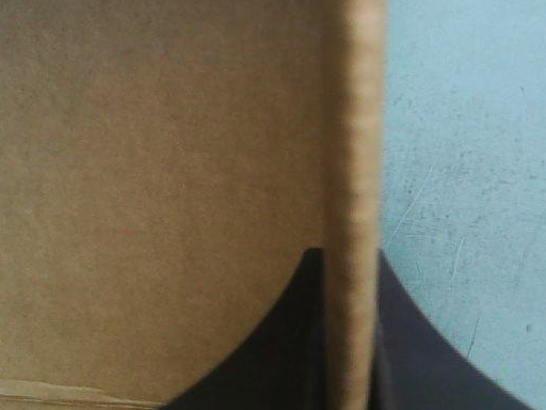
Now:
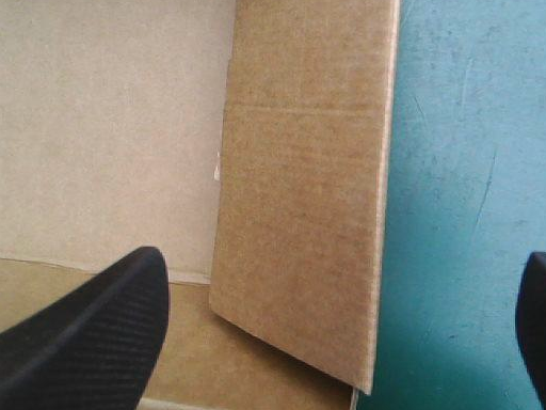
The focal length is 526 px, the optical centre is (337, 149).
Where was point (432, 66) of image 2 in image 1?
[432, 240]
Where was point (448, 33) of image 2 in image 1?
[446, 216]
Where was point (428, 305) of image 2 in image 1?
out of view
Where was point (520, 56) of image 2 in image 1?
[501, 241]
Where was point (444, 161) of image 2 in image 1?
[436, 319]
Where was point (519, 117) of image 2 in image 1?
[499, 290]
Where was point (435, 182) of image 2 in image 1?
hidden
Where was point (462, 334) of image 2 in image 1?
out of view
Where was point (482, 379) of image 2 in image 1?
out of view
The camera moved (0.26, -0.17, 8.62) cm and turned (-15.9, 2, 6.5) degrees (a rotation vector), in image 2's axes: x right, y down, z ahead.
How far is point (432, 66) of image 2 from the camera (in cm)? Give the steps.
Match in image 1: (432, 240)
Lens distortion: small
With the camera's turn undone = (432, 240) rotated by (15.9, -2, -6.5) degrees = (414, 83)
Shift in x = 414 - 432 = -18 px
Pixels from centre = 414 - 337 = 77 px
Depth = (focal length * move right - pixels from centre * move ahead) / shift = (526 * 0.26 - 77 * 8.62) / (-18) = (136.76 - 663.74) / (-18) = -526.98 / (-18) = 29.3 cm
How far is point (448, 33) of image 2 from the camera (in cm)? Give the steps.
Match in image 1: (446, 216)
Lens distortion: small
With the camera's turn undone = (446, 216) rotated by (15.9, -2, -6.5) degrees = (426, 58)
Shift in y = 58 - 33 = 25 px
Pixels from centre = 58 - 149 = -91 px
Depth = (focal length * move down - pixels from centre * move ahead) / shift = (526 * (-0.17) - (-91) * 8.62) / 25 = (-89.42 - (-784.42)) / 25 = 695 / 25 = 27.8 cm
